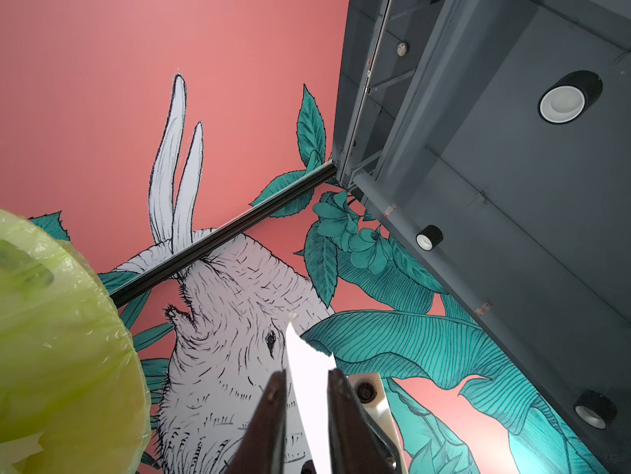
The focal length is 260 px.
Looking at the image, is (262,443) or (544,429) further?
(544,429)

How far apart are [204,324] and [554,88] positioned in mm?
1661

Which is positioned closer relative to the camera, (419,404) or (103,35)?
(103,35)

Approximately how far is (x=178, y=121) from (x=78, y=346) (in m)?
0.37

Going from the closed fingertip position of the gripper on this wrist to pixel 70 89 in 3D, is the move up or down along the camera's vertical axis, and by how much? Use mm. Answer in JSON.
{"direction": "up", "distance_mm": 237}

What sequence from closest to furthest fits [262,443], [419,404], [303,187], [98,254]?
1. [262,443]
2. [98,254]
3. [419,404]
4. [303,187]

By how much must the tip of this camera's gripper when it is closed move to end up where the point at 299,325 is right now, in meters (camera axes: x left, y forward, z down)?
(0.040, 0.608, 0.169)

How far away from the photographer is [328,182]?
0.94 metres

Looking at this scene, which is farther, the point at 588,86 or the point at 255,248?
the point at 588,86

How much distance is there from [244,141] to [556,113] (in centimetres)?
144.1

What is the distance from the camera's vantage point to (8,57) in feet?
0.93

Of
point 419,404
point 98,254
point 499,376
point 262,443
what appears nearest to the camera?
point 262,443

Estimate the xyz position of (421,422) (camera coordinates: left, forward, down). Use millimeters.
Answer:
(-241, 631, 397)

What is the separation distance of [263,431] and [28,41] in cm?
46.8

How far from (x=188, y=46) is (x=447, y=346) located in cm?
82.5

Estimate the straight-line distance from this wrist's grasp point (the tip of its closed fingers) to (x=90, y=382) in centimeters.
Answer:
37.8

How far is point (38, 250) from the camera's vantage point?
292mm

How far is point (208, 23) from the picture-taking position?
0.40m

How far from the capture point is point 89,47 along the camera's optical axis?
326 mm

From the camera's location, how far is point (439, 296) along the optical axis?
0.77 m

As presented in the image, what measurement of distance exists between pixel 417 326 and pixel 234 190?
600mm

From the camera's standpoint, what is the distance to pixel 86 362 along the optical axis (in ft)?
1.08

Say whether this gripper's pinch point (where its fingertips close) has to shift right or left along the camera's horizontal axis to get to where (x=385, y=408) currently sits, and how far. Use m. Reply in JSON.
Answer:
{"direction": "right", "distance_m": 0.066}

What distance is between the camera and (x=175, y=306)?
699mm

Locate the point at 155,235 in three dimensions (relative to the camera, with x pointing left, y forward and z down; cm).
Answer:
(39.7, 63.7, -0.5)

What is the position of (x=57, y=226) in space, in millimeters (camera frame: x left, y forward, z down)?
(472, 460, -19)

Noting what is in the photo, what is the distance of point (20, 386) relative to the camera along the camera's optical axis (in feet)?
1.00
